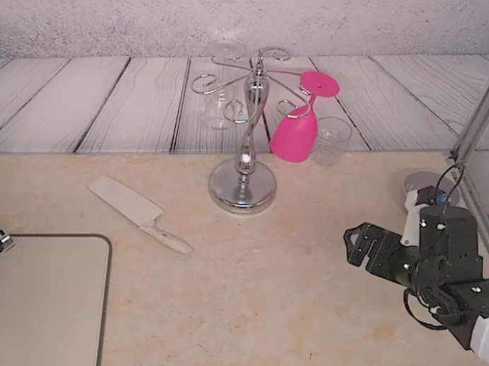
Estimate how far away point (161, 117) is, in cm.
119.6
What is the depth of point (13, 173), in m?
1.227
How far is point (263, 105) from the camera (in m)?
0.983
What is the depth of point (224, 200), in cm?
114.2
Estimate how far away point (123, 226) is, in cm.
111.0
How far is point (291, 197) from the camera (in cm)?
115.7
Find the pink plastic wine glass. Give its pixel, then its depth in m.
(293, 139), 1.051 m
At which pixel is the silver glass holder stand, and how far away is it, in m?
(244, 186), 1.165 m
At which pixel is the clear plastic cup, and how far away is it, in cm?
(333, 132), 122.1 cm
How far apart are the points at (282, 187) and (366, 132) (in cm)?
24.8
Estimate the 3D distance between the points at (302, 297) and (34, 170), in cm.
65.5
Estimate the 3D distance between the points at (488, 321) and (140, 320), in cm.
57.6
